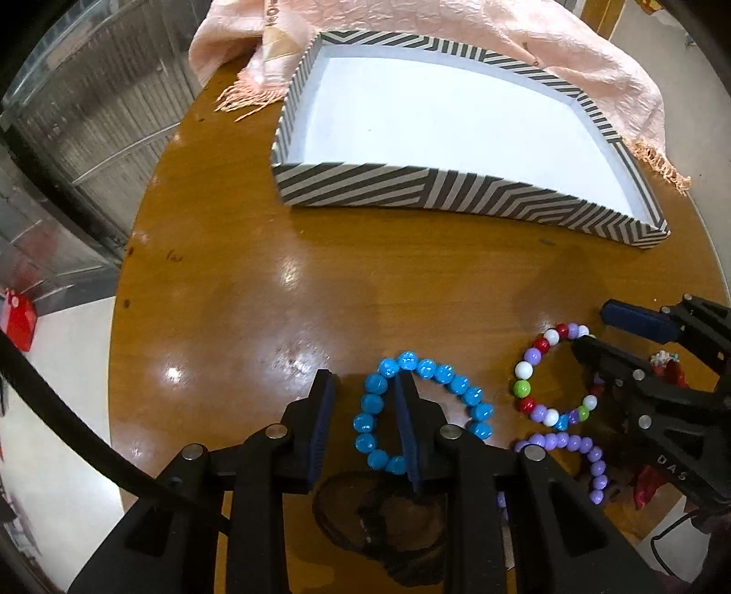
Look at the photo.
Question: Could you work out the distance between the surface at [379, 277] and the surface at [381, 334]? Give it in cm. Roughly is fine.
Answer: 3 cm

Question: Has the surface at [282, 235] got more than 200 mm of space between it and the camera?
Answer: no

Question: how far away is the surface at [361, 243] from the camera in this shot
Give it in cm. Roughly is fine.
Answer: 15 cm

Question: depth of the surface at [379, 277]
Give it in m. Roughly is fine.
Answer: 0.14 m

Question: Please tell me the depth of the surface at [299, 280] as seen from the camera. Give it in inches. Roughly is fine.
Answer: 6 in

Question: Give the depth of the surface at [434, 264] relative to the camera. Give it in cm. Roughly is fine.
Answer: 15 cm

